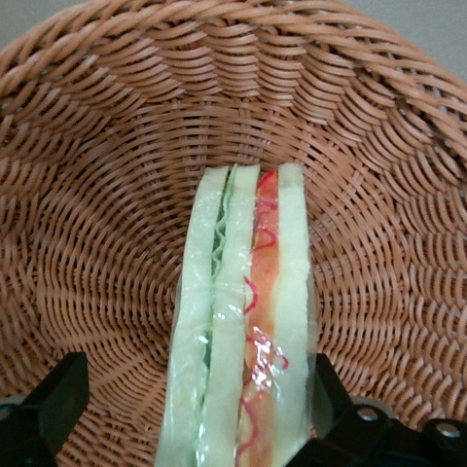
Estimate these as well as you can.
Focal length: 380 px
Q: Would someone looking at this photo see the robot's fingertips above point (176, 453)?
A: yes
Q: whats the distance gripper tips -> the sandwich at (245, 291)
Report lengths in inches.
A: 1.6
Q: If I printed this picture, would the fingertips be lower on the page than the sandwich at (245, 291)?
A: yes
